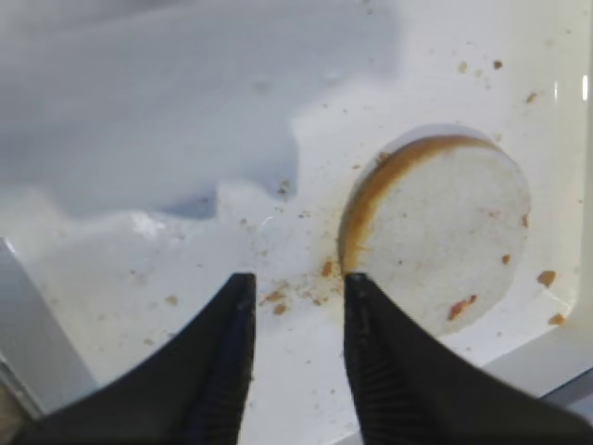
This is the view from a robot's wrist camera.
- How far away from the viewer does the spot at pixel (365, 197) sit? Measure in meters. Just the number.
= 0.176
- is the spot at pixel (209, 20) behind the spot at pixel (271, 381) depth-wise
= No
- From the camera, how far is the spot at pixel (399, 401)? Measure in meters. Just the number.
= 0.067
